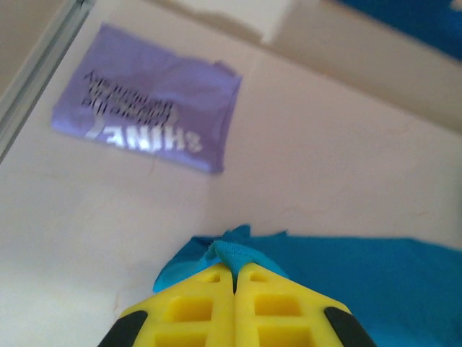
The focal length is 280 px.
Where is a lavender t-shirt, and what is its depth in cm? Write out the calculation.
Position in the image: (137, 97)
Edge pixels: (73, 75), (230, 118)
Span in pixels = √((230 - 73)² + (118 - 75)²) = 163 px
True span ≈ 23.7 cm
Distance = focal length · true span / span in pixels = 280 · 23.7 / 163 = 40.7 cm
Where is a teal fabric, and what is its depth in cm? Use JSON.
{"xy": [400, 285], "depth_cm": 45.0}
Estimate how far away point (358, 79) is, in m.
0.58
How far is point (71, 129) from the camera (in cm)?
38.1
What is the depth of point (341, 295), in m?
0.42
